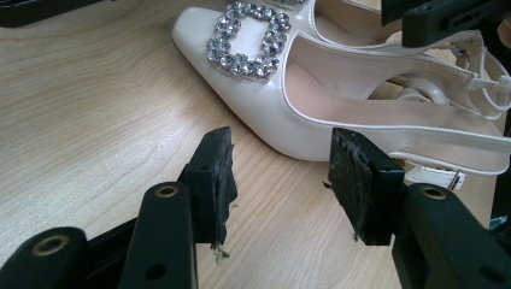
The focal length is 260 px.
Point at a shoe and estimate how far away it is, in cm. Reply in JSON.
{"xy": [312, 93], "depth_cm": 20.1}
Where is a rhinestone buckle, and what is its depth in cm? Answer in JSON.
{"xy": [256, 69], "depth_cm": 14.5}
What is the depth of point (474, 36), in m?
0.168
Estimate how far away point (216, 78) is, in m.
0.154
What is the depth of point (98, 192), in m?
0.128
